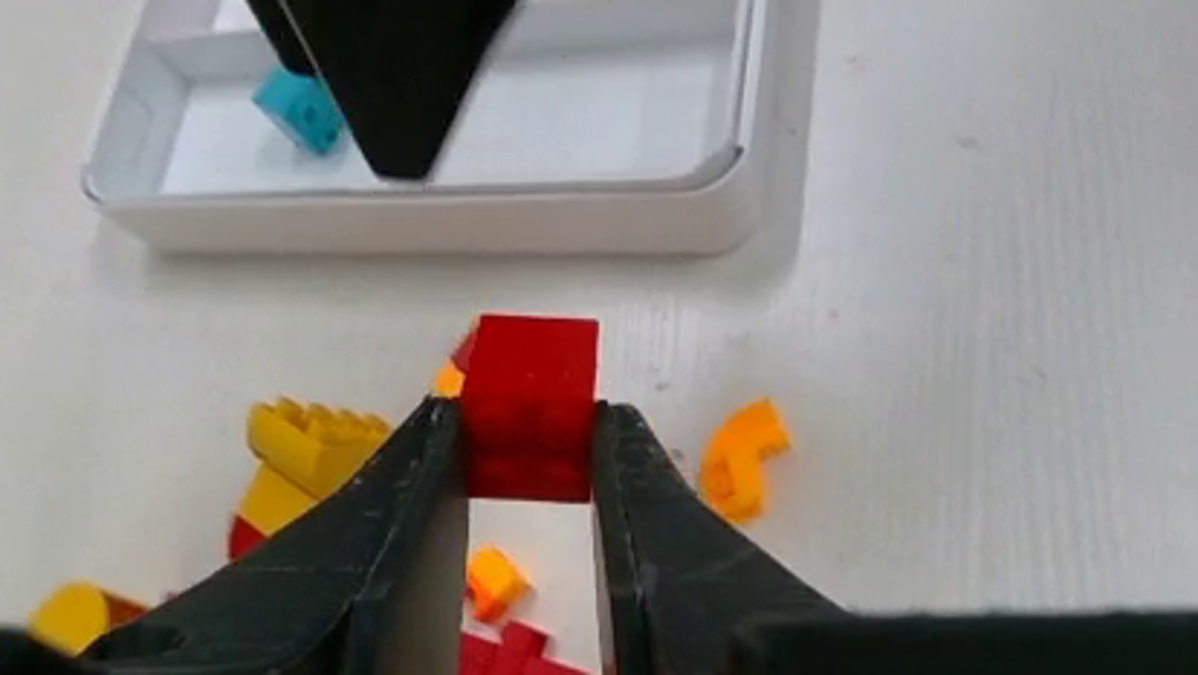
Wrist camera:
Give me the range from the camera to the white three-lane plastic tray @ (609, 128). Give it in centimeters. 41.8 centimeters
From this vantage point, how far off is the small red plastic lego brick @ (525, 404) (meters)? 0.134 meters
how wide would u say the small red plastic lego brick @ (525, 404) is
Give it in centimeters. 1.5 centimeters
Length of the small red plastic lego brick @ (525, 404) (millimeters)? 22 millimeters
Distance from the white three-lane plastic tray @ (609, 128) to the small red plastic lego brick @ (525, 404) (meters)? 0.295 meters
